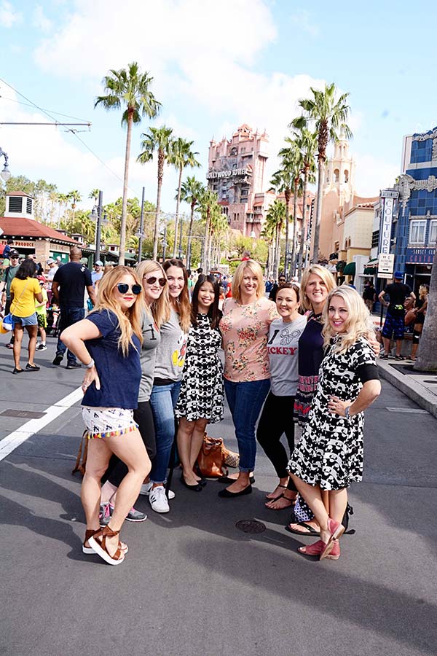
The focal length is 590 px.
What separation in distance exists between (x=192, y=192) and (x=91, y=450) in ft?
232

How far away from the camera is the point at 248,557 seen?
149 inches

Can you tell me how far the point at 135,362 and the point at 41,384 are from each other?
570 cm

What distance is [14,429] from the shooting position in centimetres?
633

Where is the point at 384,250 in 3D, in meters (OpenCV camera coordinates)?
(9.80, -4.57, 34.53)

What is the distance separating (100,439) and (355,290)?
1.86 m

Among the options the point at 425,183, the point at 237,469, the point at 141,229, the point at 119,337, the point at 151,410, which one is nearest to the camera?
the point at 119,337

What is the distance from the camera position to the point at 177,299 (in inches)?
182

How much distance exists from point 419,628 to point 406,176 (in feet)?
113

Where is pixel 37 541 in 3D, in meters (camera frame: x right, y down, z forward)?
(-1.17, 1.39, 3.80)

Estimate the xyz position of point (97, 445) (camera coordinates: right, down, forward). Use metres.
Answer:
(-0.74, 0.72, 3.57)

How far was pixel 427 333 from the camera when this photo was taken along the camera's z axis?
1181 centimetres

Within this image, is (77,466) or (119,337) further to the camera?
(77,466)

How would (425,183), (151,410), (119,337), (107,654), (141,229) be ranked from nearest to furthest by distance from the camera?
(107,654), (119,337), (151,410), (425,183), (141,229)

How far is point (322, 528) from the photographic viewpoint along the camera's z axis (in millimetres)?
3811

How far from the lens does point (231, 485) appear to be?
16.3ft

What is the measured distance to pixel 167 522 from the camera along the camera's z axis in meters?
4.27

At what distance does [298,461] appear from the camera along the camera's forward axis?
3.87 metres

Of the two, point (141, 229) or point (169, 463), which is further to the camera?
point (141, 229)

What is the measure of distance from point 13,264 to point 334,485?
11.0m

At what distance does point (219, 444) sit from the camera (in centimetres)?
523

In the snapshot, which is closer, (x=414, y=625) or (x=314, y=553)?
(x=414, y=625)

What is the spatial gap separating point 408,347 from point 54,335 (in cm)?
864
